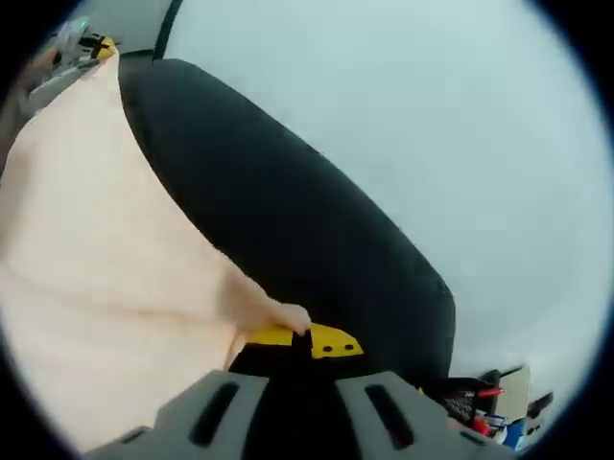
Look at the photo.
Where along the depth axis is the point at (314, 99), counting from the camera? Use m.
0.346
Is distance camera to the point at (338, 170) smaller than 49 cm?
Yes
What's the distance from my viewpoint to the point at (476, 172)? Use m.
0.239
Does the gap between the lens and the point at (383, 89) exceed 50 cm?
No
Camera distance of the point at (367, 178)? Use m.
0.370
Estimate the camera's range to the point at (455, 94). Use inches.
7.9
